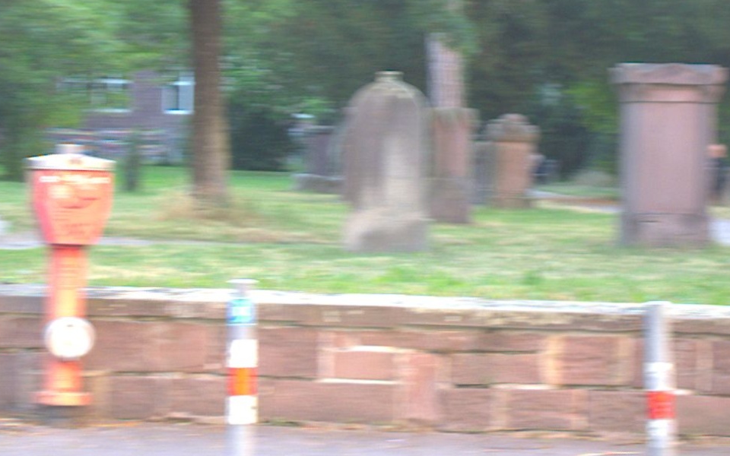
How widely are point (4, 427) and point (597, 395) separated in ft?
9.15

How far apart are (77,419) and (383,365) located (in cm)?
145

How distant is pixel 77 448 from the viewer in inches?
466

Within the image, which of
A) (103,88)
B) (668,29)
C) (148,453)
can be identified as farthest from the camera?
(103,88)

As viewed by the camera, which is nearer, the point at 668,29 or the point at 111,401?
the point at 111,401

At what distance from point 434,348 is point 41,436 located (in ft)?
6.13

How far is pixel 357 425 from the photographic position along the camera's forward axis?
1224cm

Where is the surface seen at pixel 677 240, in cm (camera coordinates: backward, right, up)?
(-2620, 312, -12)

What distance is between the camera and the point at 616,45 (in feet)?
166

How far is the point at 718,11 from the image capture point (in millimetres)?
47632

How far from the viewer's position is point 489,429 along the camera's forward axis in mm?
12200

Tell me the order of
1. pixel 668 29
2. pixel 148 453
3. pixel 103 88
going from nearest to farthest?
pixel 148 453 → pixel 668 29 → pixel 103 88

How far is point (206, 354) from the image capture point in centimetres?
1224

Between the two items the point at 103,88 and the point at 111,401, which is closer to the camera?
the point at 111,401

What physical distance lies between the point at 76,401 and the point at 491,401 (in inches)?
76.0

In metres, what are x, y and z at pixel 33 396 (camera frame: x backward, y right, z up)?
(-12.28, -1.57, -0.79)

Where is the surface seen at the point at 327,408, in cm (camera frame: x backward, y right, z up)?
(-1225, -18, -84)

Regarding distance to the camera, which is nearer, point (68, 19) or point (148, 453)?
point (148, 453)

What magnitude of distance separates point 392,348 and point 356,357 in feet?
0.59

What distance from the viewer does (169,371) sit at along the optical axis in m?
12.3

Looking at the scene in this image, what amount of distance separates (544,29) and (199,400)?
38.9 m

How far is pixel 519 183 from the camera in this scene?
40731 millimetres

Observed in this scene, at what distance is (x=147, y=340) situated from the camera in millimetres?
12272
